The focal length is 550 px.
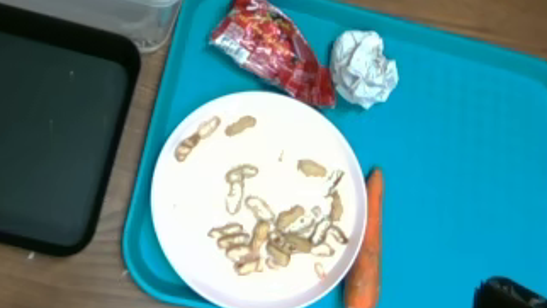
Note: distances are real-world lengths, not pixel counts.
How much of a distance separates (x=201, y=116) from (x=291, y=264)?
147 mm

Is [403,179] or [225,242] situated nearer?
[225,242]

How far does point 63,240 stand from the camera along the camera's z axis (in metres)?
0.440

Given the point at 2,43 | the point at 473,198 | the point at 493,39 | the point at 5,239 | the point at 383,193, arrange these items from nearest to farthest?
the point at 5,239
the point at 2,43
the point at 383,193
the point at 473,198
the point at 493,39

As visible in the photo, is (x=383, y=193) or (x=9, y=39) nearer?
(x=9, y=39)

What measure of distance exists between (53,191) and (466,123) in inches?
15.48

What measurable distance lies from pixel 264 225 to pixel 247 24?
18.0 centimetres

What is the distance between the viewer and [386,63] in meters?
0.510

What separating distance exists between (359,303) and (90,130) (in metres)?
0.265

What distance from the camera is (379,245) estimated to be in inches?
19.28

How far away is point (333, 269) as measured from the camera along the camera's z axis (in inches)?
19.07

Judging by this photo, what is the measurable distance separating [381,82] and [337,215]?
0.123 meters

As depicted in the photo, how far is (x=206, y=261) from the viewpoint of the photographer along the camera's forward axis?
0.461 metres

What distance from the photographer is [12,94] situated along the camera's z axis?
0.450m

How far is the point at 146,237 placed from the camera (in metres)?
0.458

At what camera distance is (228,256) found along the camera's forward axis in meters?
0.466

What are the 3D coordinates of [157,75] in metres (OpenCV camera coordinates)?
(-0.106, -0.071, 0.489)

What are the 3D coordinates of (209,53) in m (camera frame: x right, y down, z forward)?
(-0.060, -0.094, 0.506)

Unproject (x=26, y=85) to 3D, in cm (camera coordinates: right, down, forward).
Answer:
(-21.4, -5.8, 45.5)

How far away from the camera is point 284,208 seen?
1.596 ft

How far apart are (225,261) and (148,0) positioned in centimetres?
21.9

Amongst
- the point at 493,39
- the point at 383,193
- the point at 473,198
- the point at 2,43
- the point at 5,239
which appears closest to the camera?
the point at 5,239
